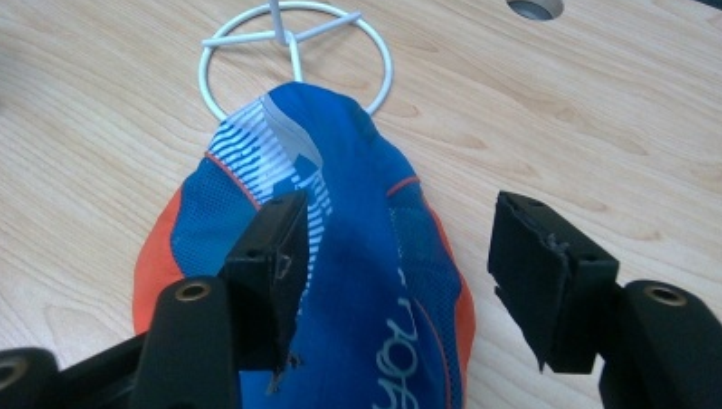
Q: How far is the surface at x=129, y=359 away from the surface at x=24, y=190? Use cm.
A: 23.5
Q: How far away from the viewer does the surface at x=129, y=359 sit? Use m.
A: 0.065
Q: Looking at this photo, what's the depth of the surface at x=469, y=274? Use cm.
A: 22.3
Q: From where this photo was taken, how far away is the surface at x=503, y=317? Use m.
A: 0.214
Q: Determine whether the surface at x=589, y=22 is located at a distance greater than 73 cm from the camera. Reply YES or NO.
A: NO
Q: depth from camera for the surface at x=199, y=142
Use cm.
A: 25.5
